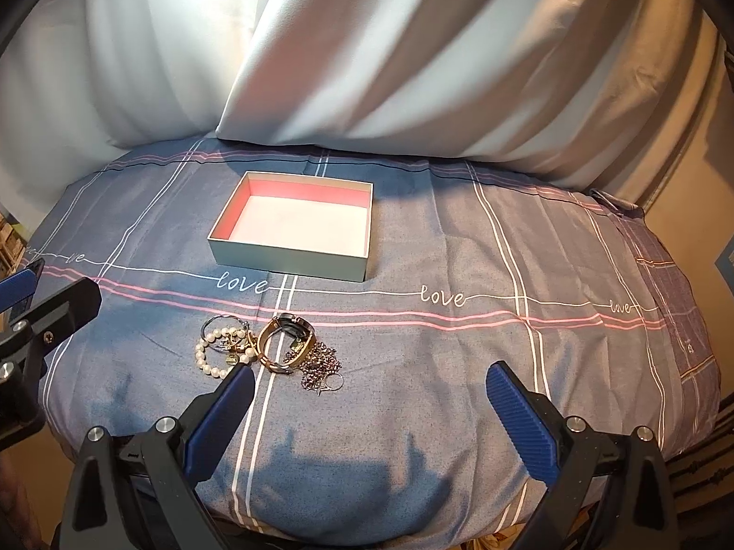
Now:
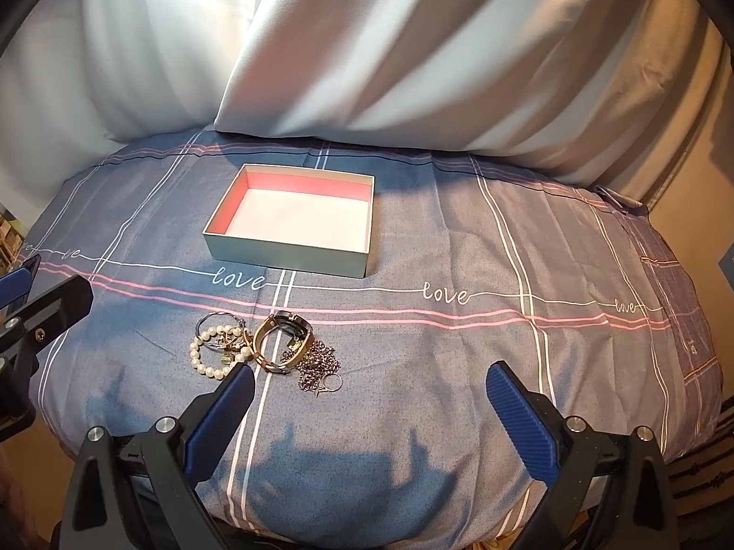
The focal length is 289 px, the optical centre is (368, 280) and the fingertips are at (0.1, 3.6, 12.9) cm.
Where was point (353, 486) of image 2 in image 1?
[355, 481]
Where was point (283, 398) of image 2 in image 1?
[286, 397]
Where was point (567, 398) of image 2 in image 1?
[561, 396]
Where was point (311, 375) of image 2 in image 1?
[313, 374]
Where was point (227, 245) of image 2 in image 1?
[231, 250]
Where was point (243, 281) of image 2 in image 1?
[246, 285]
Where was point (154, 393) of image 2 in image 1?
[161, 393]
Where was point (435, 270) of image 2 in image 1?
[433, 273]
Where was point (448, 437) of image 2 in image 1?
[447, 434]
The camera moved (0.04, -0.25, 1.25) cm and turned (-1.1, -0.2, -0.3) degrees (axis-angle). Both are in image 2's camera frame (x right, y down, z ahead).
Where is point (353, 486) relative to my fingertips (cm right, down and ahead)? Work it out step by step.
Same point in image 1: (355, 481)
Lens distortion: too large to triangulate
Estimated depth: about 20.0 cm
Right of the camera: about -1.2 cm
Down from the camera: about 17.5 cm
From the fingertips = (right, down, depth) - fingertips = (-1.2, 17.5, 20.0) - (0.1, 3.6, 12.9) = (-1.3, 13.9, 7.1) cm
Is that point where the fingertips would close? no
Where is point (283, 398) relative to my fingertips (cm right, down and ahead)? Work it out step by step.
Same point in image 1: (286, 397)
Lens distortion: small
With the camera's turn undone = (286, 397) rotated by (1.1, 0.2, 0.3) degrees = (287, 390)
Disparity in y = 390 - 398 = -8 px, too small to triangulate
Estimated depth: about 24.5 cm
Right of the camera: about -7.9 cm
Down from the camera: about 10.9 cm
From the fingertips = (right, down, depth) - fingertips = (-7.9, 10.9, 24.5) - (0.1, 3.6, 12.9) = (-8.0, 7.3, 11.6) cm
Is that point where the fingertips would close? no
